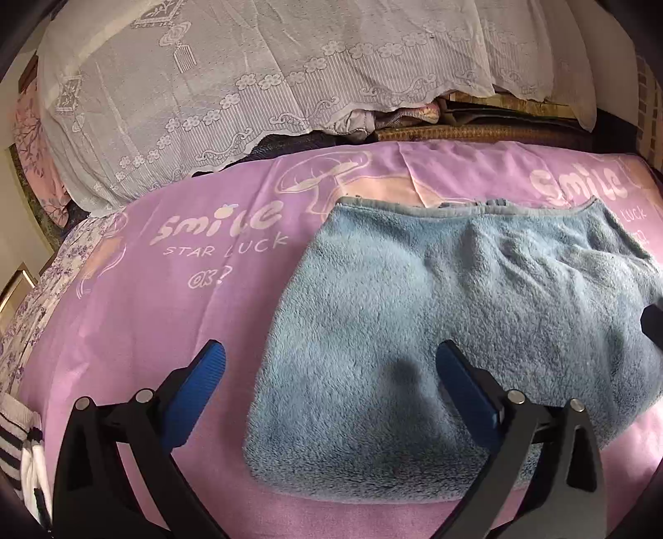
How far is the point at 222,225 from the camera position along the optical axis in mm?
345

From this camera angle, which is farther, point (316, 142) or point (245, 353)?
point (316, 142)

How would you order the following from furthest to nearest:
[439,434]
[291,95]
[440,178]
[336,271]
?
[291,95] > [440,178] > [336,271] > [439,434]

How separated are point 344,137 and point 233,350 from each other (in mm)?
533

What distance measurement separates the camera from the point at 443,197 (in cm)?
28.8

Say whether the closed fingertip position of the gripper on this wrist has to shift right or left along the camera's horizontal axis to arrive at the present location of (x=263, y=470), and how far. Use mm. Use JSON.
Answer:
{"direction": "left", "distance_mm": 31}

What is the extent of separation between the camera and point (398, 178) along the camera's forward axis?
326 mm

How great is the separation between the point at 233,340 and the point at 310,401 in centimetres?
10.3

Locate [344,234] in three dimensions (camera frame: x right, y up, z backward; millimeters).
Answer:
(12, 29, -193)

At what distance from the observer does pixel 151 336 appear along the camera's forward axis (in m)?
0.20

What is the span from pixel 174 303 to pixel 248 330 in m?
0.11

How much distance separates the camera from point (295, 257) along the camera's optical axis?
258 mm

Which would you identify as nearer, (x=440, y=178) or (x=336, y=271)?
(x=336, y=271)

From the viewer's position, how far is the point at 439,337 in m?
0.13

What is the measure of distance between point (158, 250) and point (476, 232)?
0.40m

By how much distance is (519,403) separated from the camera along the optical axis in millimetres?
60

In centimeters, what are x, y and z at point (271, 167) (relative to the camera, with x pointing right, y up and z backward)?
(-11.2, 20.1, -45.4)

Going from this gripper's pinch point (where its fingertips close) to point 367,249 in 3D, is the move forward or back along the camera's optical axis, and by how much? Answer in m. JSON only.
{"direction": "forward", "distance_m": 0.051}

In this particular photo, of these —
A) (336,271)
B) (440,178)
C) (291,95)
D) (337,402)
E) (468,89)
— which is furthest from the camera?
(291,95)

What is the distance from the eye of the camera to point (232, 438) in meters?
0.13

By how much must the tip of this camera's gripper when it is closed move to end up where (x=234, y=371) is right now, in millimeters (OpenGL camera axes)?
(-69, -38, -38)

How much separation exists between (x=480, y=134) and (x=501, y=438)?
0.62m

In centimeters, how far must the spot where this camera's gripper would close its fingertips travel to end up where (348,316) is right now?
2.0

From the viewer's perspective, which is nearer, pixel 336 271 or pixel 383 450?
pixel 383 450

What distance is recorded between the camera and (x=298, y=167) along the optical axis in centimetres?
42.0

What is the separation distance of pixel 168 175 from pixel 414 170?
25.82 inches

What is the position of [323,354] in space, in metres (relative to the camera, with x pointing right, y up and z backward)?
(-0.004, -0.044, -0.131)
